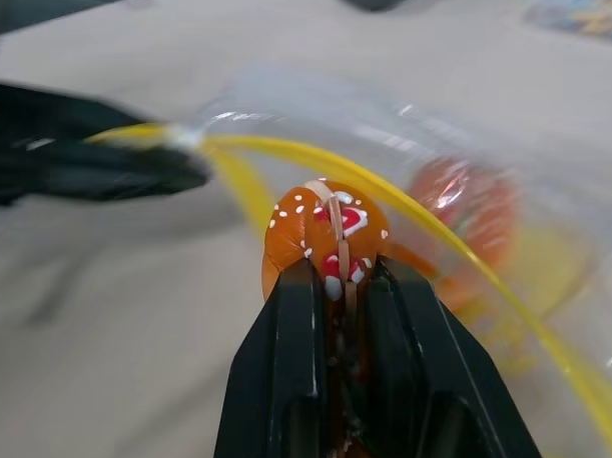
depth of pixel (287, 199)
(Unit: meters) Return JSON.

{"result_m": 0.101}

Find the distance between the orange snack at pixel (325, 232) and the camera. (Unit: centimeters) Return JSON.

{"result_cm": 8.9}

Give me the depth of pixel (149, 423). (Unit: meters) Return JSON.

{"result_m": 0.132}

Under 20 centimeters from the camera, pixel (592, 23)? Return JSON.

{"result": false}

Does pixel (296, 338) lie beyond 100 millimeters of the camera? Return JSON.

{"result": false}

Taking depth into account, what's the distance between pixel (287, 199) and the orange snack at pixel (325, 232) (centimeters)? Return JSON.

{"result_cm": 1.7}

